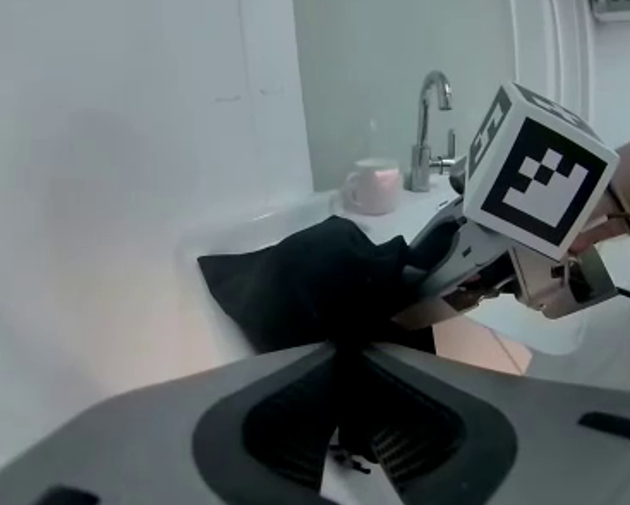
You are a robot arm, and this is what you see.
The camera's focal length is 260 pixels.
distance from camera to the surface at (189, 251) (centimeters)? 39.2 centimeters
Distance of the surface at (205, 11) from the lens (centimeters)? 27.5 centimeters
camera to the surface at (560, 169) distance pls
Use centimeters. 7.9 centimeters
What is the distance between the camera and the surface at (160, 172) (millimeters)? 341 millimeters
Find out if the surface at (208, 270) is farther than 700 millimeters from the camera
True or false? False
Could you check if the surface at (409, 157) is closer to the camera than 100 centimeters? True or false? True
